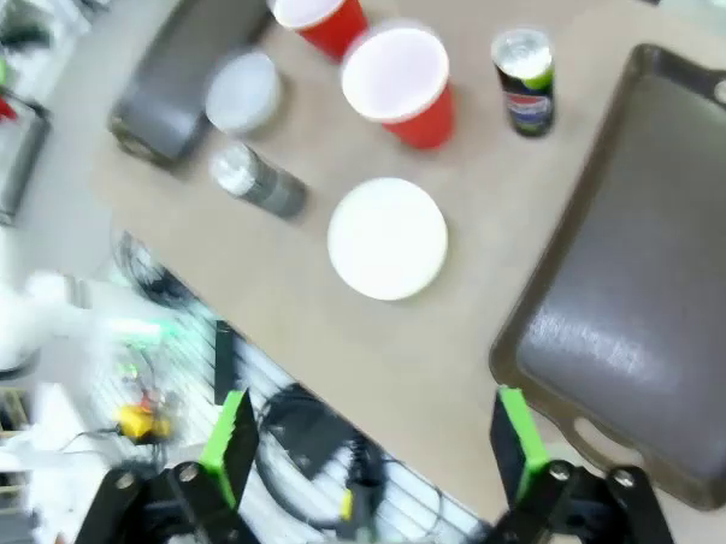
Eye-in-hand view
Prompt: Find the distance between the surface at x=500, y=98 and the camera. (Unit: cm)
Response: 43.1 cm.

Prompt: Tell me the distance from the viewpoint to the surface at x=87, y=295. (Unit: cm)
Response: 67.9 cm.

Prompt: Is it more than 20 cm from the camera to the surface at x=241, y=211?
Response: Yes.

Prompt: I need to know if the surface at x=318, y=515 is closer than 30 cm to the camera.
Response: No.

